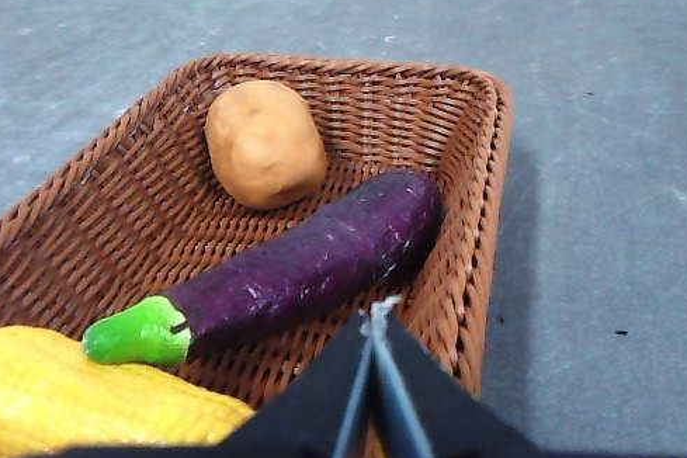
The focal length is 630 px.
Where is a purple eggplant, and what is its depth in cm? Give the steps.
Position in the image: (298, 267)
Edge pixels: (250, 249), (290, 325)
Apparent size = sqrt((290 - 250)**2 + (325 - 249)**2) = 86 px
Real size ~ 3.3 cm
Distance = focal length * real size / apparent size = 630 * 3.3 / 86 = 24.2 cm
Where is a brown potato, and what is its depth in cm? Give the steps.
Position in the image: (267, 145)
Edge pixels: (211, 163), (315, 125)
Apparent size = sqrt((315 - 211)**2 + (163 - 125)**2) = 111 px
Real size ~ 5.5 cm
Distance = focal length * real size / apparent size = 630 * 5.5 / 111 = 31.2 cm
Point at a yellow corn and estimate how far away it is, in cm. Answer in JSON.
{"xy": [62, 394], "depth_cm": 19.0}
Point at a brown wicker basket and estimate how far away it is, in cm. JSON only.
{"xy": [87, 207], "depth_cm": 28.2}
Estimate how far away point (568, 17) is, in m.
0.60
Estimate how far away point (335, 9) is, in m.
0.64
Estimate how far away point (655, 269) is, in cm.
31.5
